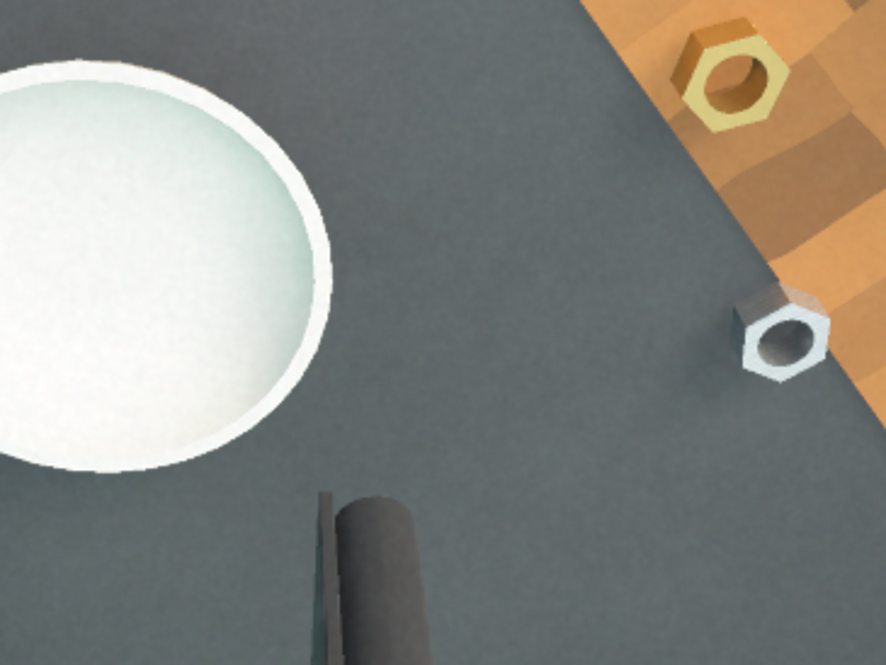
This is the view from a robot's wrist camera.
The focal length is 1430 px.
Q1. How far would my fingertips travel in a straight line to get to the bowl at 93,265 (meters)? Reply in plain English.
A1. Measured at the fingertips, my distance to the bowl at 93,265 is 0.140 meters.

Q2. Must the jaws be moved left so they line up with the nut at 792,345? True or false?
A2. false

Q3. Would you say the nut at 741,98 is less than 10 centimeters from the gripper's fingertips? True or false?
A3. false

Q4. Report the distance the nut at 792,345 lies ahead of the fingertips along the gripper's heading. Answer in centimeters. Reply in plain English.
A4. The remaining forward travel before the fingers are even with the nut at 792,345 is 13.4 centimeters.

